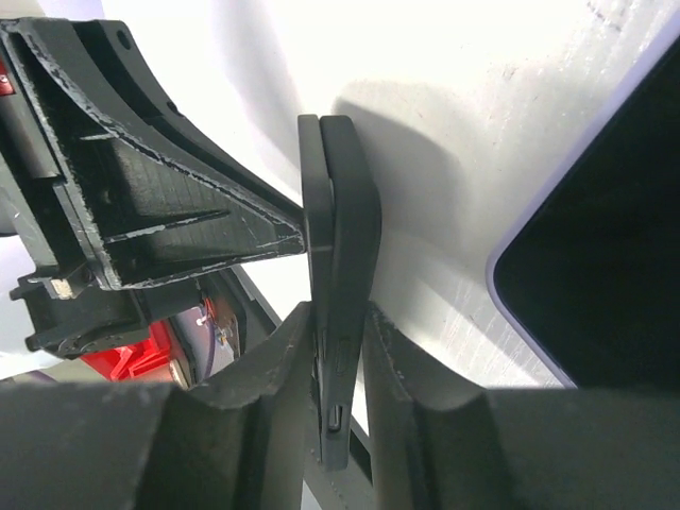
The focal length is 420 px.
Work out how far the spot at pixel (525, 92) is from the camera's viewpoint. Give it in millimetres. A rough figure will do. 100 millimeters
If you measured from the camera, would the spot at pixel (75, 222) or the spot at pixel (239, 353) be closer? The spot at pixel (75, 222)
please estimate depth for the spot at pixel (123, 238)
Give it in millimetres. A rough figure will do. 166 millimeters
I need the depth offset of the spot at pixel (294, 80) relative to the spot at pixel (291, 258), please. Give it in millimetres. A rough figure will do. -68 millimeters
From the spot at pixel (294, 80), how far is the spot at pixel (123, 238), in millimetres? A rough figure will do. 99 millimeters
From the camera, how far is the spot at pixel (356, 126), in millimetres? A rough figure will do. 159 millimeters
